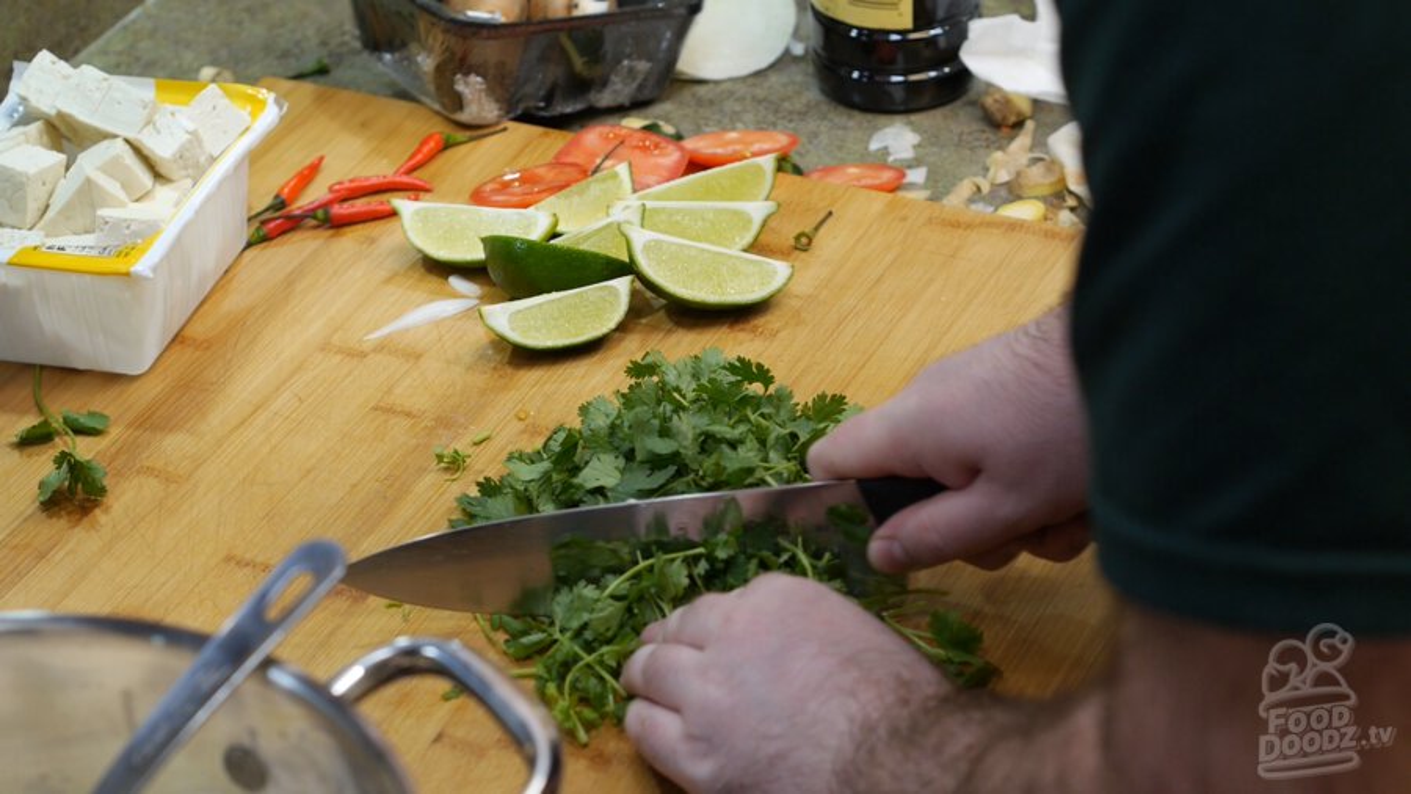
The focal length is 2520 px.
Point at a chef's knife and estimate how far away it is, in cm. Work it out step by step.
Location: (536, 539)
Opposite edges: (344, 581), (941, 487)
Size in pixels = √((941 - 344)² + (581 - 487)²) = 604 px
Physical size ≈ 18.9 cm
Depth = focal length × physical size / size in pixels = 2520 × 18.9 / 604 = 78.9 cm
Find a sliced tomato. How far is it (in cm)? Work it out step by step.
Location: (629, 149)
Opposite edges: (563, 145), (689, 160)
Size in pixels = √((689 - 563)² + (160 - 145)²) = 127 px
Physical size ≈ 5.2 cm
Depth = focal length × physical size / size in pixels = 2520 × 5.2 / 127 = 103.2 cm
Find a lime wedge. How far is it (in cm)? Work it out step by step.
Location: (706, 220)
Opposite edges: (613, 211), (764, 223)
Size in pixels = √((764 - 613)² + (223 - 211)²) = 151 px
Physical size ≈ 5.8 cm
Depth = focal length × physical size / size in pixels = 2520 × 5.8 / 151 = 96.8 cm
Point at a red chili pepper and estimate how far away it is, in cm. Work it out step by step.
Location: (438, 148)
Opposite edges: (392, 171), (507, 127)
Size in pixels = √((507 - 392)² + (171 - 127)²) = 123 px
Physical size ≈ 5.0 cm
Depth = focal length × physical size / size in pixels = 2520 × 5.0 / 123 = 102.4 cm
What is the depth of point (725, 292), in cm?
93.0
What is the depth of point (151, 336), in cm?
91.9
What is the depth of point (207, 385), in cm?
91.5
